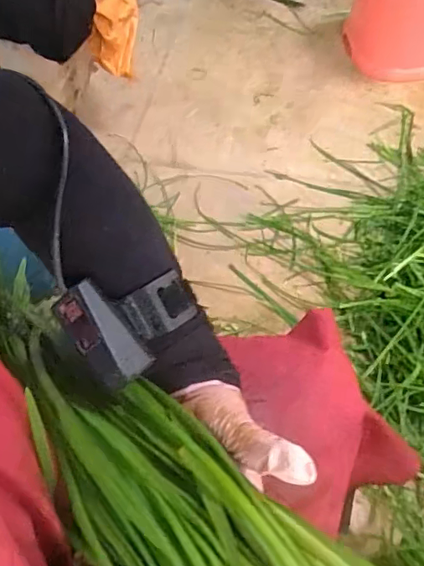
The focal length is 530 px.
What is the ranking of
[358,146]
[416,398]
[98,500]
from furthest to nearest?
1. [358,146]
2. [416,398]
3. [98,500]

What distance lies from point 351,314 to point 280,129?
619 mm

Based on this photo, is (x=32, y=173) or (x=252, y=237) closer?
(x=32, y=173)

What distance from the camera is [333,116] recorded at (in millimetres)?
1441

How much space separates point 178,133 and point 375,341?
2.439ft

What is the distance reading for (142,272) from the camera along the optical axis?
35.3 centimetres

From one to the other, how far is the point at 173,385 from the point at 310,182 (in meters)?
1.02

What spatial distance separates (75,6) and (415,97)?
3.046ft

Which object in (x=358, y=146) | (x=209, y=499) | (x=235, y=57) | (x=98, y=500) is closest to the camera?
(x=209, y=499)

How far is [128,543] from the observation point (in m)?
0.29

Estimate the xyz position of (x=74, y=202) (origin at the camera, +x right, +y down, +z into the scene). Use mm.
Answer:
(-94, -54, 349)

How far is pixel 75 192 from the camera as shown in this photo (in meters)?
0.35

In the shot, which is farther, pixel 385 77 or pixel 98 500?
pixel 385 77

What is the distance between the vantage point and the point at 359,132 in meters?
1.39

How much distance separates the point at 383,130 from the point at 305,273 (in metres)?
0.52

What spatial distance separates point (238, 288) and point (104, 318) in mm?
772

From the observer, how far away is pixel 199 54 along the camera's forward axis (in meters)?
1.62

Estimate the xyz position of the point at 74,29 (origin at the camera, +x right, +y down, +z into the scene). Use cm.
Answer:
(-29.4, -54.0, 110.2)

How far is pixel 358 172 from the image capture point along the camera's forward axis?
131.3cm

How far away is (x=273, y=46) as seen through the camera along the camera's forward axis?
1.71 m

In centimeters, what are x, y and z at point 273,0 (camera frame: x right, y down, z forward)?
(19.4, -92.1, 176.1)

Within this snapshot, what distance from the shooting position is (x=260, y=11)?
1.69m

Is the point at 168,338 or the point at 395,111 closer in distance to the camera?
the point at 168,338
